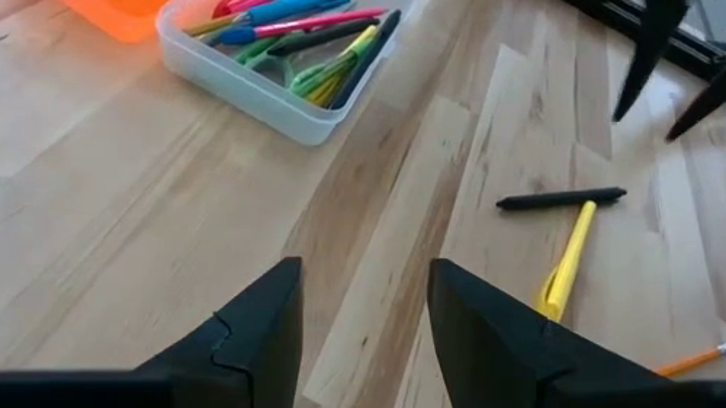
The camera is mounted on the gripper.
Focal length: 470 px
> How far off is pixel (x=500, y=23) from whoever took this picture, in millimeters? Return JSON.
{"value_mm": 536}
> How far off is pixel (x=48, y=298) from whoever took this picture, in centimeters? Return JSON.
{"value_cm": 19.8}
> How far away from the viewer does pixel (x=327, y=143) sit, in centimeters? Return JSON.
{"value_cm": 32.1}
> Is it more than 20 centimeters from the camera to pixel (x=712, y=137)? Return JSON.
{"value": true}
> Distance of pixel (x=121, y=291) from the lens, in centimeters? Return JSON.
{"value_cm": 21.2}
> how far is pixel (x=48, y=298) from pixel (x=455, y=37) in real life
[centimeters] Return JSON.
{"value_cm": 42.0}
